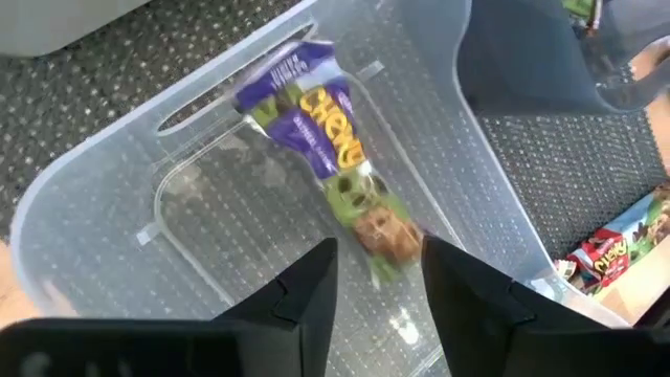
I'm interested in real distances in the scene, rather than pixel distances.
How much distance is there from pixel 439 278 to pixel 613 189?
0.768 ft

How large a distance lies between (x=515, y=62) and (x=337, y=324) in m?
0.157

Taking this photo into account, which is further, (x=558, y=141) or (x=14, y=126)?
(x=558, y=141)

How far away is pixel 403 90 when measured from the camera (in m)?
0.175

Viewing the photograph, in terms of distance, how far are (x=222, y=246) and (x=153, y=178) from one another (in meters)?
0.045

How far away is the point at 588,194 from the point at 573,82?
0.159 m

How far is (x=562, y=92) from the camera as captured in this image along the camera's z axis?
4.61 inches

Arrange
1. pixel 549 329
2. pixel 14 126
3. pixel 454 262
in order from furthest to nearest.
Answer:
pixel 14 126 → pixel 454 262 → pixel 549 329

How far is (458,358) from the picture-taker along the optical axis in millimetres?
75

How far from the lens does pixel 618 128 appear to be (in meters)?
0.235

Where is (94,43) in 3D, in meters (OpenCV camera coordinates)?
(-0.101, -0.062, 0.139)

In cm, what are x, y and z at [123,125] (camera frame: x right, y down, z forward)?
(-9.2, -2.8, 14.3)

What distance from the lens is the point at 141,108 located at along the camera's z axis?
0.145m

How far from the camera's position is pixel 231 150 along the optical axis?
16.1 cm

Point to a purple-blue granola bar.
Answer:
[326,147]

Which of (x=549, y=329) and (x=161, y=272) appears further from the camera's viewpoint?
(x=161, y=272)

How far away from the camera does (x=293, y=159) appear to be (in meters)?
0.169

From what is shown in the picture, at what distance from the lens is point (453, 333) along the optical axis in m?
0.077
